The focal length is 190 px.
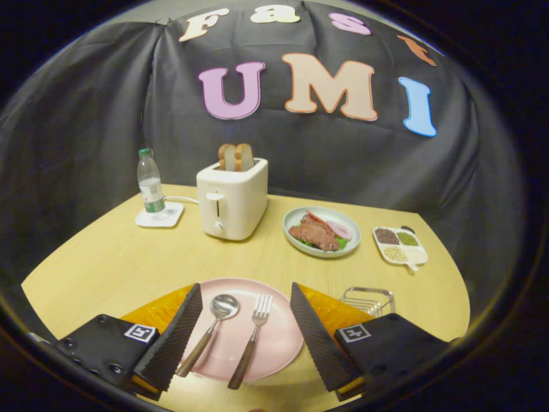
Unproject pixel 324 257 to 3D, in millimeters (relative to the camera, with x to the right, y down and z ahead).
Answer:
(112, 128, 387)

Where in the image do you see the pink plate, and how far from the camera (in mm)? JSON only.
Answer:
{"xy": [277, 343], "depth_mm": 196}

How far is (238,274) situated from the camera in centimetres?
33.0

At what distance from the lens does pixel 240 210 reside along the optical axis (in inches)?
15.39

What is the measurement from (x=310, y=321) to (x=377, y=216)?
0.594 metres

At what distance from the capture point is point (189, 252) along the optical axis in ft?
1.215

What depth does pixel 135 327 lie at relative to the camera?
0.050 meters

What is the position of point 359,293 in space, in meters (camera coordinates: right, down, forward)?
(0.169, 0.185, 0.294)

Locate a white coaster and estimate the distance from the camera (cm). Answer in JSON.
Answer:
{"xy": [160, 216], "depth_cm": 47.3}

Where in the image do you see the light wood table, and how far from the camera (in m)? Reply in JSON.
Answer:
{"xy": [112, 263], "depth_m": 0.292}

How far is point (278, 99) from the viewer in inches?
23.48

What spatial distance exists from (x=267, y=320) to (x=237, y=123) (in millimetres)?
734

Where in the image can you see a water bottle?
(150, 183)

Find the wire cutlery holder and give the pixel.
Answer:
[369, 298]

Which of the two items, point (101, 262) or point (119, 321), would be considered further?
point (101, 262)

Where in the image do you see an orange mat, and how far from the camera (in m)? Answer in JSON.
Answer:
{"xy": [157, 311], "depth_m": 0.077}

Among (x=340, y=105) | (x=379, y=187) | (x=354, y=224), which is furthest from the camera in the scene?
(x=379, y=187)

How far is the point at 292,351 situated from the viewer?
0.582 feet

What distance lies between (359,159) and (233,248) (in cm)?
58.2

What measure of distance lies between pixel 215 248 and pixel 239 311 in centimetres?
18.5

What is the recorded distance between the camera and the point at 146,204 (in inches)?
17.59

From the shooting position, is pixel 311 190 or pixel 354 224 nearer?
pixel 354 224

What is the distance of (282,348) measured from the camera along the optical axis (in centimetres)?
18.6
